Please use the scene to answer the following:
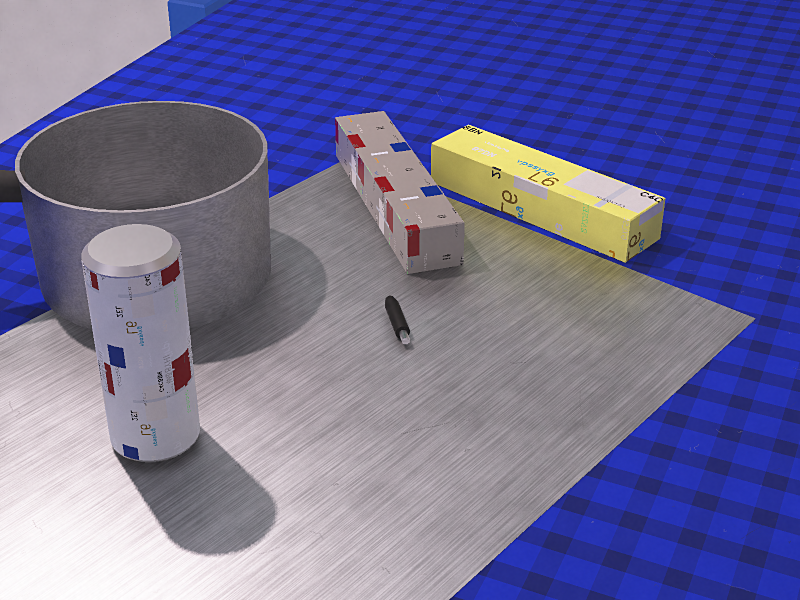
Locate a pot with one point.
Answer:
[148, 176]

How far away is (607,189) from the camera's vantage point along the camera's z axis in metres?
0.94

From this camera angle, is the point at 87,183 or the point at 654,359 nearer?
the point at 654,359

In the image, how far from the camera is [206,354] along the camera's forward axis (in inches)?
32.41

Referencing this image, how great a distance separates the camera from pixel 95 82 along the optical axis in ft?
8.87

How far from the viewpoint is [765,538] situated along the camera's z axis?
681 millimetres

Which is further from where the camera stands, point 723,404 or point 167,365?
point 723,404

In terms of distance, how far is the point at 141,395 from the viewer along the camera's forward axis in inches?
27.59

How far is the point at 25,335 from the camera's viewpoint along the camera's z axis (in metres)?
0.84

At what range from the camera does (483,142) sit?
100.7 centimetres

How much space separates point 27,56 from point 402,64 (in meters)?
1.83

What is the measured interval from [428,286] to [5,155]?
411 mm

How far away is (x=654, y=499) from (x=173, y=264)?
29.7cm

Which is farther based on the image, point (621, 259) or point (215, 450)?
point (621, 259)

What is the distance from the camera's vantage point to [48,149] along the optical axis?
0.89m

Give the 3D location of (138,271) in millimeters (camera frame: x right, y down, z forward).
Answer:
(-137, -15, 660)

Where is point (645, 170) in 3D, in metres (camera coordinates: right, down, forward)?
(0.204, -0.108, 1.045)

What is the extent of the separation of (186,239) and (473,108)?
0.42 m
